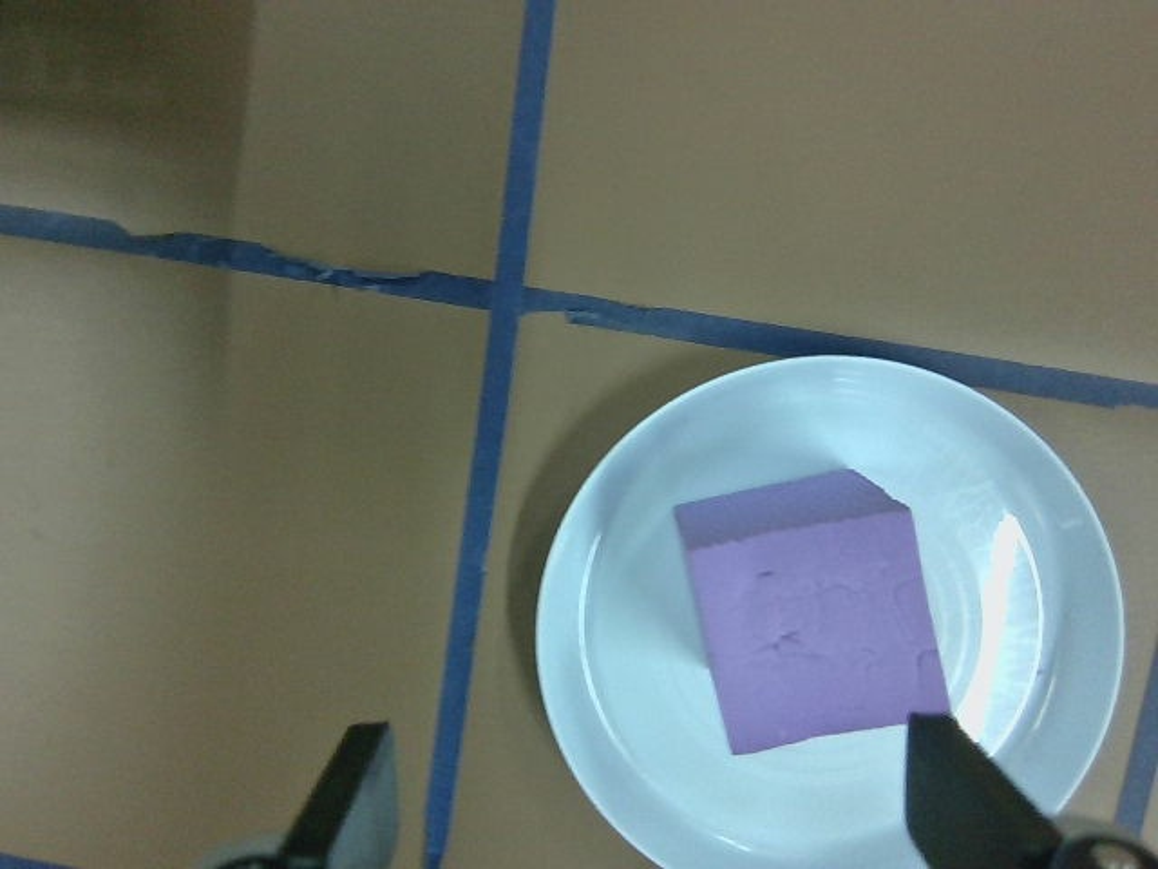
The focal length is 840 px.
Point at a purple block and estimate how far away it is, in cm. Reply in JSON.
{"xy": [811, 607], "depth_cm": 23.3}
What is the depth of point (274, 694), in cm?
30.5
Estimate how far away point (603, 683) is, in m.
0.290
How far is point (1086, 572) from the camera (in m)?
0.277
